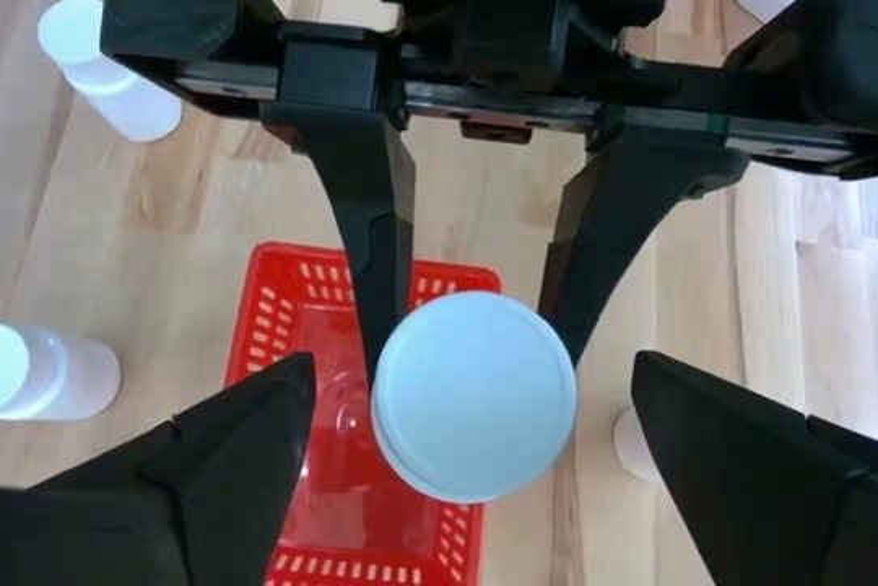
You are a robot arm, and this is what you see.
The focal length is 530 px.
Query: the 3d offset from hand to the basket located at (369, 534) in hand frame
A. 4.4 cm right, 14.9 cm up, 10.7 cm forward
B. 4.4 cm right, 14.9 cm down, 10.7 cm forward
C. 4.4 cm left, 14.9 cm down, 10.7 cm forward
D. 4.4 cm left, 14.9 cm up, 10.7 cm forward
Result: C
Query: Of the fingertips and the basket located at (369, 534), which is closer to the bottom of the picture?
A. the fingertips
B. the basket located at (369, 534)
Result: B
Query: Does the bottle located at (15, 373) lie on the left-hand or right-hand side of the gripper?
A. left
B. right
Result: A
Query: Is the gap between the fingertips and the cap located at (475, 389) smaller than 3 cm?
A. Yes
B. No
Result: A
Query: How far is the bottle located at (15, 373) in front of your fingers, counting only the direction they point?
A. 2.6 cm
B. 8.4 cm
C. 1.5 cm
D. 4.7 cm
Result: B
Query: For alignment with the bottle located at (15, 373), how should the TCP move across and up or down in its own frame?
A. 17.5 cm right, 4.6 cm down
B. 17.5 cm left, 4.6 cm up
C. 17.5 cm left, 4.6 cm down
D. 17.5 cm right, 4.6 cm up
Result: C
